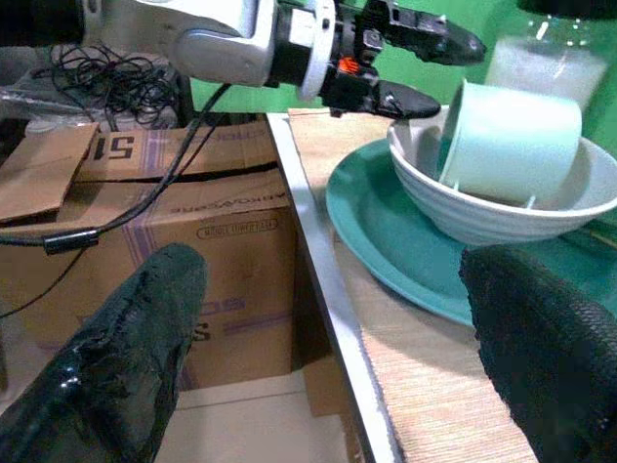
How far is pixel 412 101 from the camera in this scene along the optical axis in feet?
0.95

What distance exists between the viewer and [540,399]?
0.07 meters

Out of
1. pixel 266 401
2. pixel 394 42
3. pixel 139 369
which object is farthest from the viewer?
pixel 266 401

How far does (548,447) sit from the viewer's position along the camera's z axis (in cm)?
7.0

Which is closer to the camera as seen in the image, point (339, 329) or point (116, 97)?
point (339, 329)

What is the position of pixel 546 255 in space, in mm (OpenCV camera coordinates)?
(168, 17, 279)

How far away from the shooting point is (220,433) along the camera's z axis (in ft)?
2.63

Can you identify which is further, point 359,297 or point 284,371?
point 284,371

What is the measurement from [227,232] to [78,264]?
24.6 centimetres

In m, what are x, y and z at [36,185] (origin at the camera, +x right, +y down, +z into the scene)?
(-0.431, -0.073, 0.621)

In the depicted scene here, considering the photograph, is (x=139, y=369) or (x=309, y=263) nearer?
(x=139, y=369)

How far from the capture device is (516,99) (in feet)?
0.86

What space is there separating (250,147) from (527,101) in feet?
1.90

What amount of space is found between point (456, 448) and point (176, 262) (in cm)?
16.9

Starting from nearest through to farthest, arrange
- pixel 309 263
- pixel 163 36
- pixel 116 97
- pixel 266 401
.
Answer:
pixel 163 36
pixel 309 263
pixel 266 401
pixel 116 97

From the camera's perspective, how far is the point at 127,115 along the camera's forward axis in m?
1.08

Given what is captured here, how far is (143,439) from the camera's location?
68 mm

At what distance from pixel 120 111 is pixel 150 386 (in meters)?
1.17

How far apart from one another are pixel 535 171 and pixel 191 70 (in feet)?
0.75

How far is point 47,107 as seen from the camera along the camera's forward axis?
99.4cm

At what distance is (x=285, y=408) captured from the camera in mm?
832

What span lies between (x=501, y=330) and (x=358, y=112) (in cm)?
21.2

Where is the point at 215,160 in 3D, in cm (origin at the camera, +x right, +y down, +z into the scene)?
(-17.7, -13.3, 74.5)
